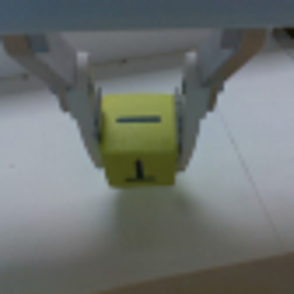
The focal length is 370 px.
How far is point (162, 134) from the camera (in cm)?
17.3
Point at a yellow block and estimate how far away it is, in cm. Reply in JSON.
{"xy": [138, 145], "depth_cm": 17.1}
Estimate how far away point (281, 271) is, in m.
0.119
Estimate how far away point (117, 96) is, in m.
0.183
